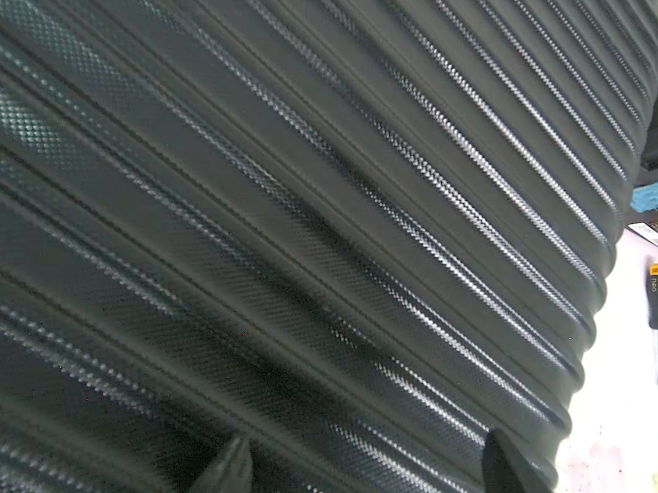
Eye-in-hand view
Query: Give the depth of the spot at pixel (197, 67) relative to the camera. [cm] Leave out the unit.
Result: 9.3
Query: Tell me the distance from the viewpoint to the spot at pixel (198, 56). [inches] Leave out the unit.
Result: 3.7
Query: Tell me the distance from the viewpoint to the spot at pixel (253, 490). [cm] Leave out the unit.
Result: 9.2
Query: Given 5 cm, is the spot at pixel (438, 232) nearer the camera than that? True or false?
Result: false
